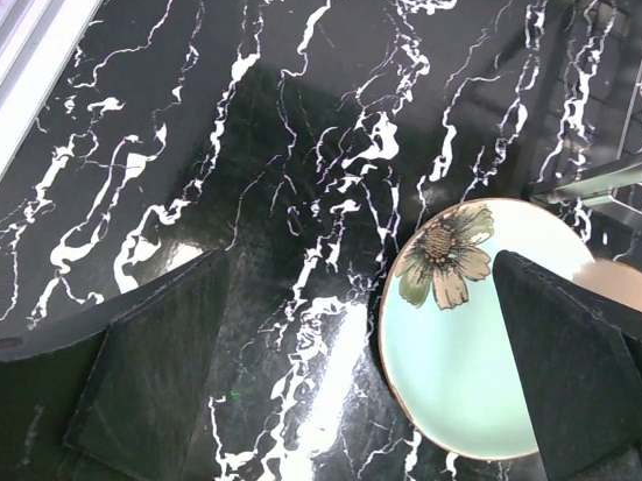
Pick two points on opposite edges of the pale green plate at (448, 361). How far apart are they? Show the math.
Actual span ~ 19.0 cm
Opposite edges: (438, 444), (510, 199)
Span in pixels = sqrt((510 - 438)**2 + (444 - 199)**2) = 255 px
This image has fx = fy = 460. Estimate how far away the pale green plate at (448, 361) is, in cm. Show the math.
Depth = focal length * actual span / span in pixels = 460 * 19.0 / 255 = 34.3 cm
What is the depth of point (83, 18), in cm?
33.2
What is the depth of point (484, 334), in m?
0.359
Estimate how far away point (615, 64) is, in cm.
43.7
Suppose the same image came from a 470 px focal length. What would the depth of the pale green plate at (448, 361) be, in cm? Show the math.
Depth = focal length * actual span / span in pixels = 470 * 19.0 / 255 = 35.0 cm
